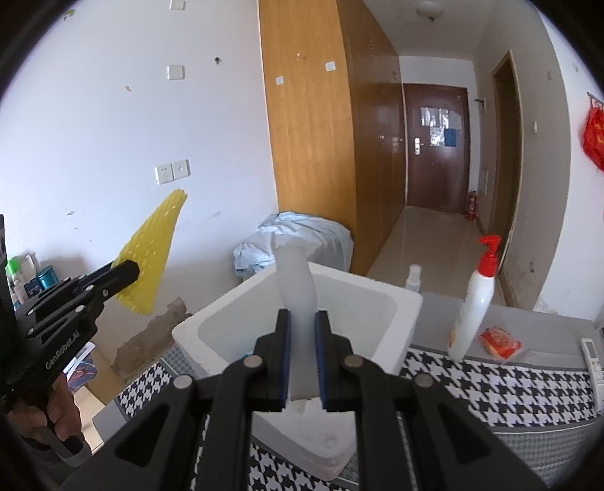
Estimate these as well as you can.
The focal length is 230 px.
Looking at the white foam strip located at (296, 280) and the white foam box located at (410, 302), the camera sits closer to the white foam strip.
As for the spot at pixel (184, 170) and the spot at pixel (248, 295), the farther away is the spot at pixel (184, 170).
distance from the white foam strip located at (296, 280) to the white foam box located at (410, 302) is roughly 0.12 meters
